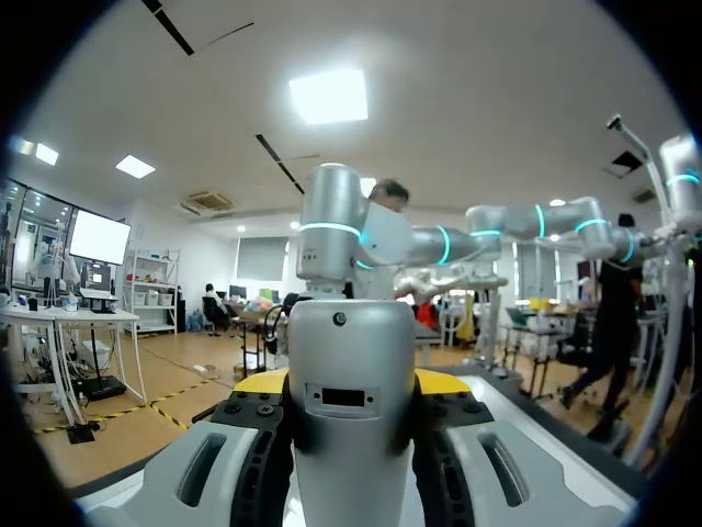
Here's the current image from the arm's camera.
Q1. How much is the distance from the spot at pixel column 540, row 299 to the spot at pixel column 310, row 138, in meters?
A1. 4.893

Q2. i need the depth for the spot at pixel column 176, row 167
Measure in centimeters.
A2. 225.4

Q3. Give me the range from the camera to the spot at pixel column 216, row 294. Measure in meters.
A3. 4.498

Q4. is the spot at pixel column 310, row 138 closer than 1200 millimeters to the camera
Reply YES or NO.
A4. NO

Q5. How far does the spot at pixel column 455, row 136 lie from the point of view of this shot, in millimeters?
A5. 1996

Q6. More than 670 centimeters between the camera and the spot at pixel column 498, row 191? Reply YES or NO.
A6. NO

